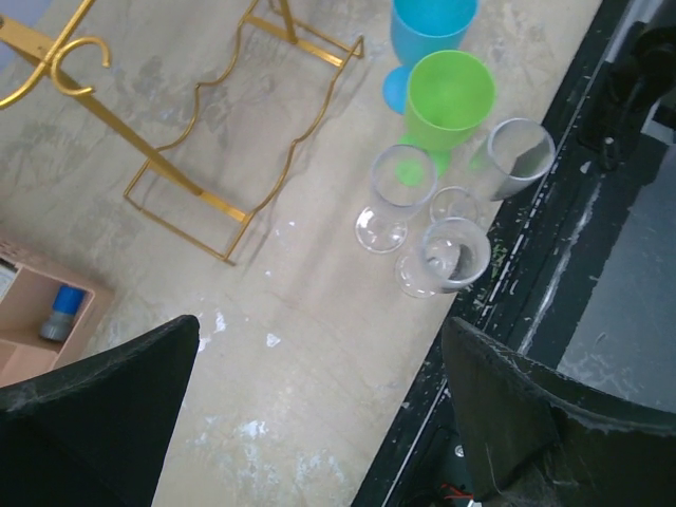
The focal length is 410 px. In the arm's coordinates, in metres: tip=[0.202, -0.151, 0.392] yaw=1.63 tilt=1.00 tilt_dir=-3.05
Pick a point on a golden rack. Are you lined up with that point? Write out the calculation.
Golden rack: pixel (45, 53)
Going straight down, the gripper lands at: (345, 328)
Gap right in the image ~ -0.152 m
Gap up in the image ~ 0.142 m
Image right, in the arm's axes = (cos(yaw), sin(yaw)) = (cos(1.63), sin(1.63)) = (-0.059, 0.998)
Image up, in the arm's axes = (-sin(yaw), cos(yaw)) = (-0.998, -0.059)
Move = gap right * image right + gap up * image up = -0.152 * (-0.059, 0.998) + 0.142 * (-0.998, -0.059) = (-0.133, -0.160) m
New position = tip + move = (0.202, -0.151) + (-0.133, -0.160) = (0.069, -0.311) m
Length of the move = sqrt((-0.133)**2 + (-0.160)**2) = 0.208 m
Lined up (within 0.02 m)? 0.208 >= 0.02, so no
